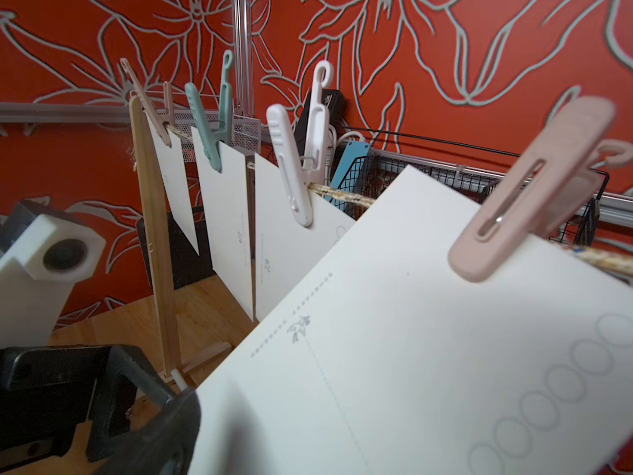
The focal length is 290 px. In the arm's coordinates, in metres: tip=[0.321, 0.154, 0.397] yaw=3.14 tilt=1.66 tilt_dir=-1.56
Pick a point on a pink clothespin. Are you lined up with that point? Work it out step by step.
Pink clothespin: pixel (146, 102)
Going straight down, the gripper lands at: (336, 401)
Error right in the image ≈ -0.199 m
Error up in the image ≈ 0.245 m
Image right, in the arm's axes = (cos(yaw), sin(yaw)) = (cos(3.14), sin(3.14)) = (-1.000, 0.002)
Image up, in the arm's axes = (-sin(yaw), cos(yaw)) = (-0.002, -1.000)
Move = error right × image right + error up × image up = -0.199 × (-1.000, 0.002) + 0.245 × (-0.002, -1.000) = (0.199, -0.245) m
Target = tip + move = (0.321, 0.154) + (0.199, -0.245) = (0.520, -0.091) m
Distance to move = √(0.199² + (-0.245)²) = 0.316 m
Lined up (within 0.02 m)? 0.316 ≥ 0.02, so no
